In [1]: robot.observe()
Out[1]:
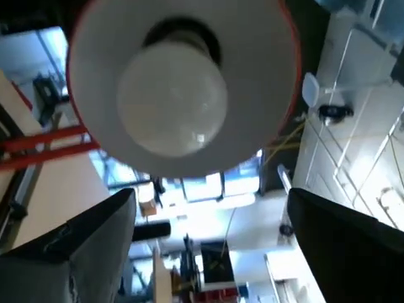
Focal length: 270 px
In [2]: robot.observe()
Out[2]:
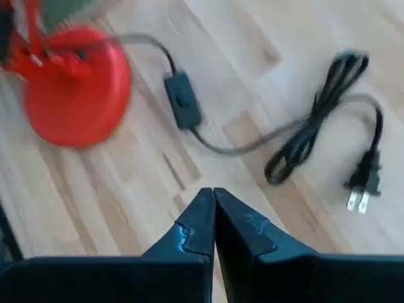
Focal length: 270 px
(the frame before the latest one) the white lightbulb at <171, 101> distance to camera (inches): 5
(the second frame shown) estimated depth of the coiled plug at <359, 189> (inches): 9
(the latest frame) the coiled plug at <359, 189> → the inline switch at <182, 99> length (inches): 7
